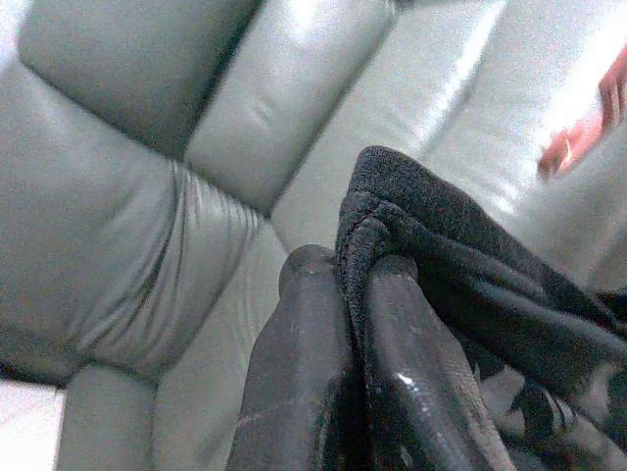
- distance from the spot at pixel <531, 193> to the spot at pixel <566, 193>? Answer in inches. Number only.
= 1.3
- What's the depth to the spot at pixel <606, 29>? Answer in inches. Number only.
= 16.6
- Tell me the distance from the camera to the spot at pixel <531, 193>. Answer in inches. Number only.
= 16.9
- Which is the far one, the spot at pixel <458, 232> or the spot at pixel <566, 193>?
= spot at pixel <566, 193>
